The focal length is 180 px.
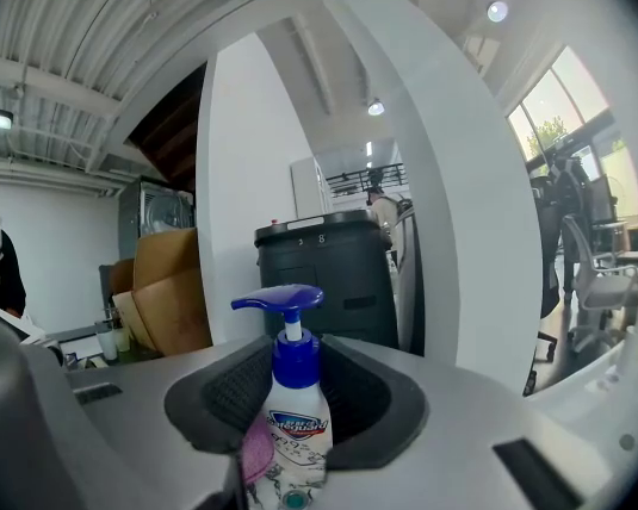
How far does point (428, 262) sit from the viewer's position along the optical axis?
1.450ft

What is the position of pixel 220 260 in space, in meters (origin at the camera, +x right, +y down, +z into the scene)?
(-0.425, 0.026, 0.705)

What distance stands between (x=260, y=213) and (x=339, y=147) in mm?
4973

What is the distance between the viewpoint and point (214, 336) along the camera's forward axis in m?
0.690

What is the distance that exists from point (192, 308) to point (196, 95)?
5.510ft

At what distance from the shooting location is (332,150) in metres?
4.991

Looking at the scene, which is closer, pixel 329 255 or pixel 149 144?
pixel 329 255

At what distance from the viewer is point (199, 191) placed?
0.684 metres

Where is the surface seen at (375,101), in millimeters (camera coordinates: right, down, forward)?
(1624, -4054, 3897)

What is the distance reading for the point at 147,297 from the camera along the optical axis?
1.775 feet

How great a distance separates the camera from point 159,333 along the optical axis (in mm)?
560

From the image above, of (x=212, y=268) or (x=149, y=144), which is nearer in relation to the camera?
(x=212, y=268)

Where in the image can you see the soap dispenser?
(296, 403)

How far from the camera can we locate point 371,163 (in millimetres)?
5241

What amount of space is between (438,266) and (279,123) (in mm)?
1971

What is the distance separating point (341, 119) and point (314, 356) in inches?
237.13

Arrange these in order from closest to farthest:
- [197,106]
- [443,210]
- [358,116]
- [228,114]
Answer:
[443,210]
[228,114]
[197,106]
[358,116]

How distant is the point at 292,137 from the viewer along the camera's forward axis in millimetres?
1944
